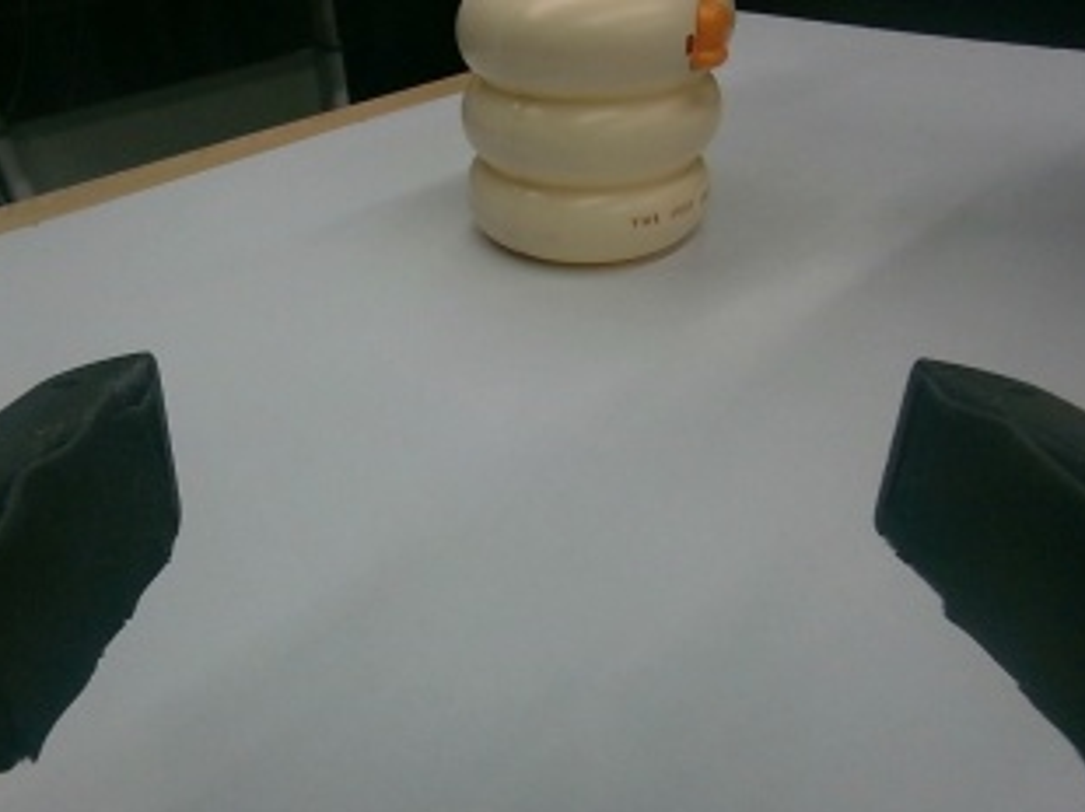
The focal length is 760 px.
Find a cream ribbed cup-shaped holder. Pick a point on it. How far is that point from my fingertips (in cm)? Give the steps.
Where the fingertips would meet: pixel (540, 433), depth ≈ 11.2 cm
Cream ribbed cup-shaped holder: pixel (593, 92), depth ≈ 26.8 cm
Ahead = object depth − fingertip depth = 26.8 − 11.2 = 15.6 cm
Right of the fingertips ≈ 3.3 cm
Down from the fingertips ≈ -11.8 cm
Straight-line distance = √(ahead² + right² + down²) = √(15.6² + 3.3² + (-11.8)²) = 19.8 cm
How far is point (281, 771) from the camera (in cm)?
15.2
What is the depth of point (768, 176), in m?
0.38
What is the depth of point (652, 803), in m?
0.14
